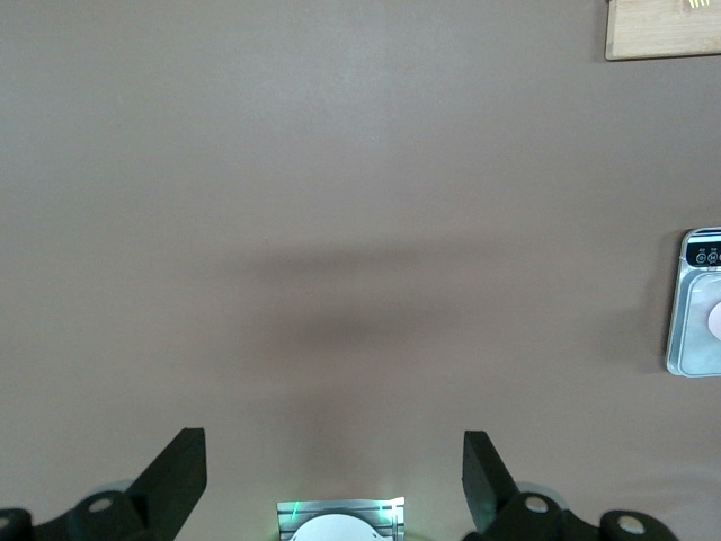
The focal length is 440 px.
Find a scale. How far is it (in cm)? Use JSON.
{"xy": [699, 304], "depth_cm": 54.9}
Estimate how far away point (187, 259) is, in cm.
55.3
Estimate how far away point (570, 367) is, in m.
0.60
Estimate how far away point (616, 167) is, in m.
0.53
